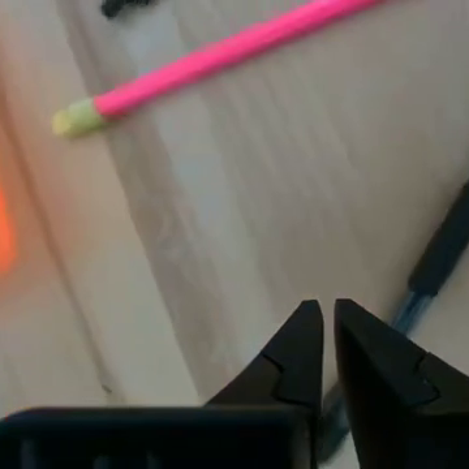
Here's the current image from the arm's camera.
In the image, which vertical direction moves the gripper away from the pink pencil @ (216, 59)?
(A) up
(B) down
B
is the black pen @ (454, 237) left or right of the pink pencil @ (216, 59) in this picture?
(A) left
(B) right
B
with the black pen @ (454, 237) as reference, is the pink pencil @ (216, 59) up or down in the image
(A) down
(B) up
B
